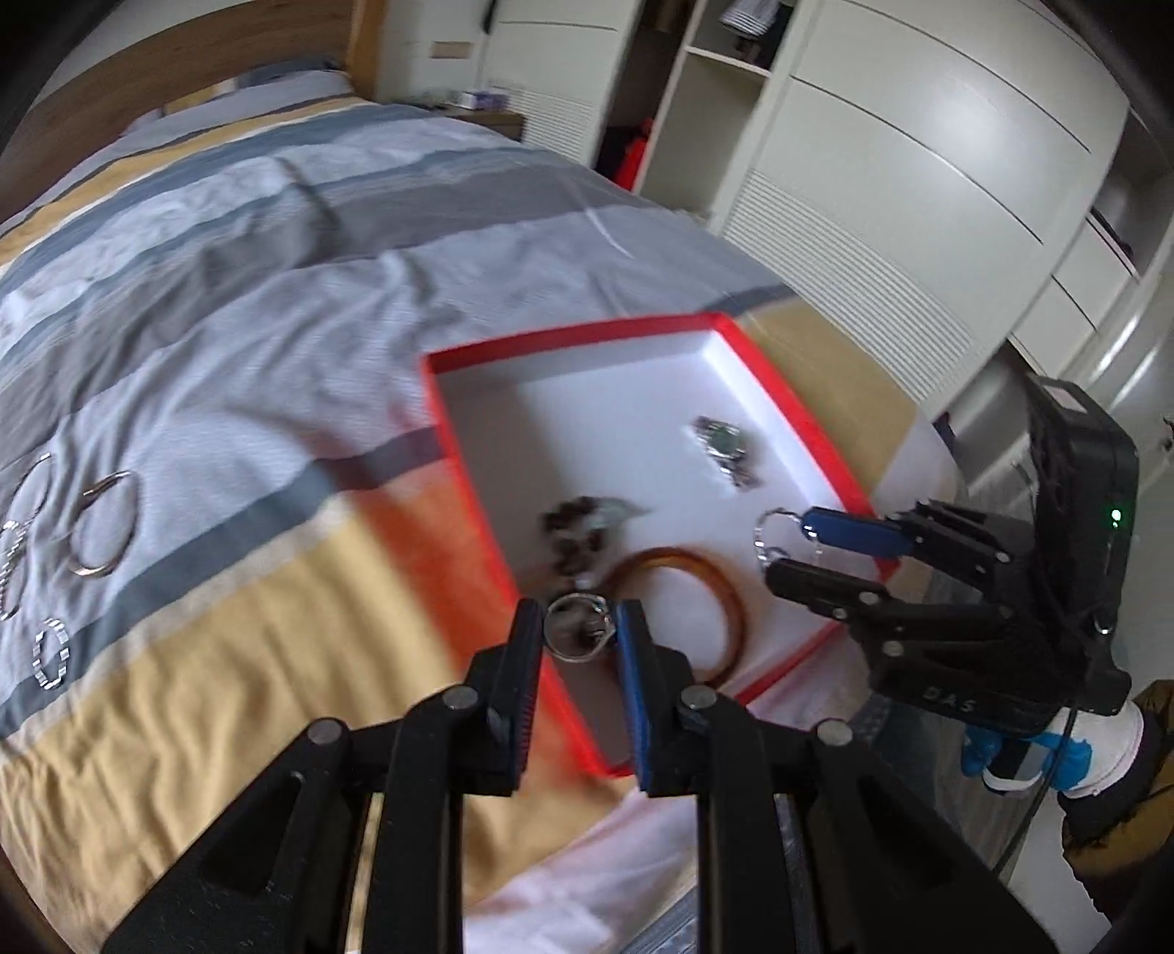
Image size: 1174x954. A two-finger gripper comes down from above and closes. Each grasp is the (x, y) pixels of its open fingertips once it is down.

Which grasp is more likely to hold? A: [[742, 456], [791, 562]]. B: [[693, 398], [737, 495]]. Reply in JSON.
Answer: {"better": "B", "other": "finger_hits_object"}

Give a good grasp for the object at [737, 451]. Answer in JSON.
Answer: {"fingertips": [[683, 456], [747, 441]]}

